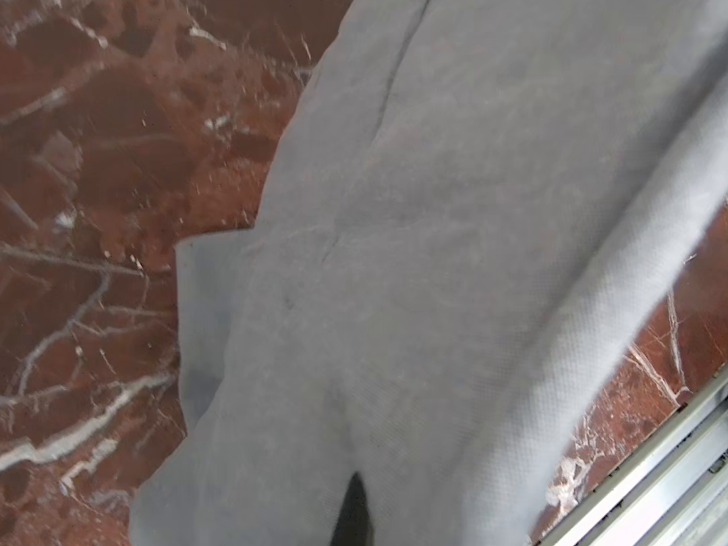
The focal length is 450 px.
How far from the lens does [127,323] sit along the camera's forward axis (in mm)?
303

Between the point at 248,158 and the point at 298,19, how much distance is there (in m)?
0.115

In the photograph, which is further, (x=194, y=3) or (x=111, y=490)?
(x=194, y=3)

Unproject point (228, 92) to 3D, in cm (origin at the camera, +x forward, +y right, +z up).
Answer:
(33.2, -9.9, 12.5)

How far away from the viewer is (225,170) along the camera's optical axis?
0.325 m

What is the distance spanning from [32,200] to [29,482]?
160 mm

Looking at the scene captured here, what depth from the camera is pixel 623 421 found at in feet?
1.181

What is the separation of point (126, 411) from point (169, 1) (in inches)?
10.64

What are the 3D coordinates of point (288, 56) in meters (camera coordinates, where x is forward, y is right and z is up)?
(0.343, -0.058, 0.157)

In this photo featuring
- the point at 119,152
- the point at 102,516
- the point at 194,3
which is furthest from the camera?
the point at 194,3

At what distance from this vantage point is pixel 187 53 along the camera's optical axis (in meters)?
0.330

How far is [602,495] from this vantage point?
0.351 metres

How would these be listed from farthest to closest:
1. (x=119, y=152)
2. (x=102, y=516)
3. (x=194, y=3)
(x=194, y=3)
(x=119, y=152)
(x=102, y=516)

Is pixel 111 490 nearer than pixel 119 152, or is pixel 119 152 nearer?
pixel 111 490

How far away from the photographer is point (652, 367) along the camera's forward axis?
14.59 inches

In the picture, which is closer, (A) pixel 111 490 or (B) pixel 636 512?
(A) pixel 111 490

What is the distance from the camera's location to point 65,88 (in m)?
0.312

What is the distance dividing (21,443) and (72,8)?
270 millimetres

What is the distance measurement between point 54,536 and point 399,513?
29.4cm

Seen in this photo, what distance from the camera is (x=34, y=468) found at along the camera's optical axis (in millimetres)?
286

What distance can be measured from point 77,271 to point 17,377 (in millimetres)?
66

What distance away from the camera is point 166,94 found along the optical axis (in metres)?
0.324

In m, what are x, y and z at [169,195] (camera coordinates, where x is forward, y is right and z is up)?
(0.316, -0.133, 0.051)
